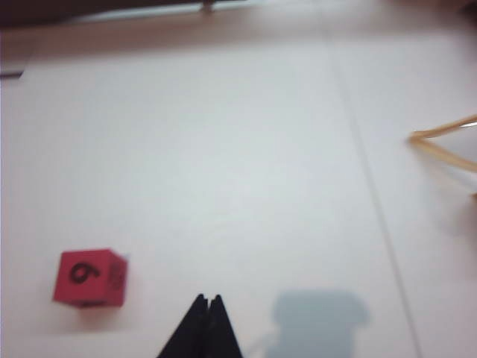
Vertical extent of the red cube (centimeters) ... 5
